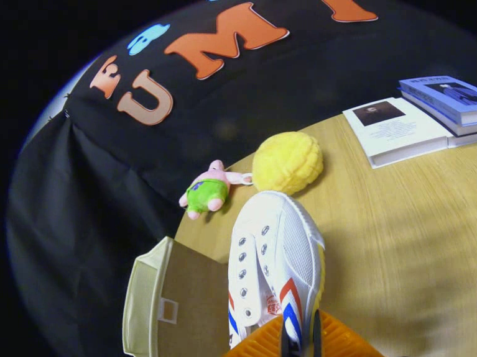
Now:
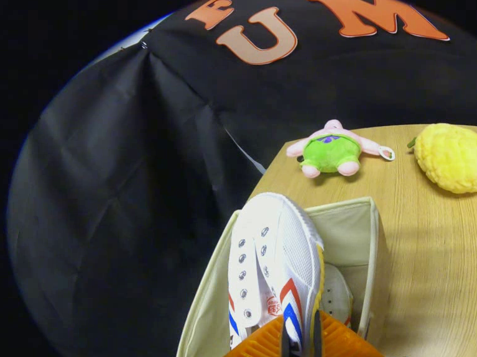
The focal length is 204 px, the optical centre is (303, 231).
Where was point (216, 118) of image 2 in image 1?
[141, 178]
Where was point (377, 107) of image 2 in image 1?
[250, 135]
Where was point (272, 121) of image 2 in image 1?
[182, 171]
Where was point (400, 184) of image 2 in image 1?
hidden
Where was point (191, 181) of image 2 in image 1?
[137, 237]
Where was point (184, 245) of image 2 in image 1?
hidden
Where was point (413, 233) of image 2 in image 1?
hidden
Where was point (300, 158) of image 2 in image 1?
[186, 206]
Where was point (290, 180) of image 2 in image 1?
[193, 222]
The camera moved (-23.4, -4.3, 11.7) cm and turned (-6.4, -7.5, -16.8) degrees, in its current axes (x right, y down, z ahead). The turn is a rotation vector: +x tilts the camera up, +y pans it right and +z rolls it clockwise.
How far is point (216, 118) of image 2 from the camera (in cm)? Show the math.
In image 1: (141, 178)
Lens distortion: too large to triangulate
Depth ≈ 81.3 cm
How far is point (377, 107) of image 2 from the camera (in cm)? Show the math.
In image 1: (250, 135)
Lens distortion: too large to triangulate
Depth ≈ 56.1 cm
